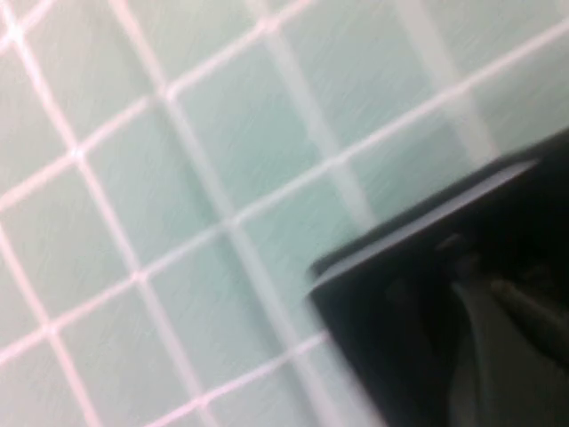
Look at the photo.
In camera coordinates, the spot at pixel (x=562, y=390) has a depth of 0.07 meters.
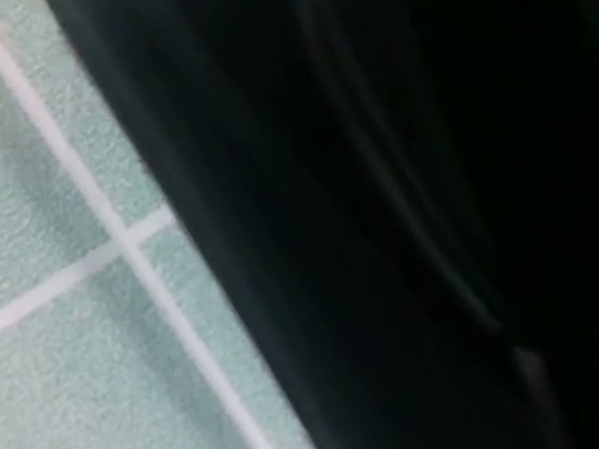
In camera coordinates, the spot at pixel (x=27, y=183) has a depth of 0.15 meters.
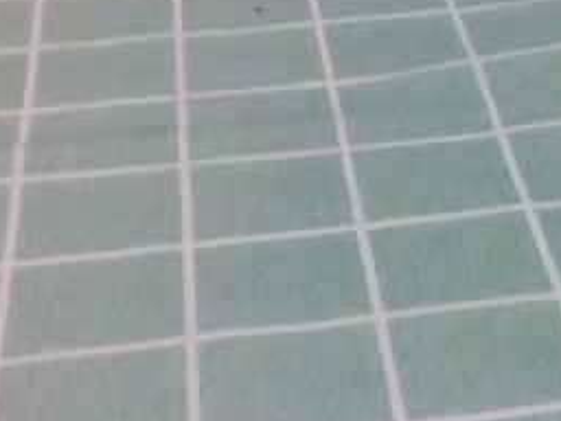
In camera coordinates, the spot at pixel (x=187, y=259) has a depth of 0.36 meters.
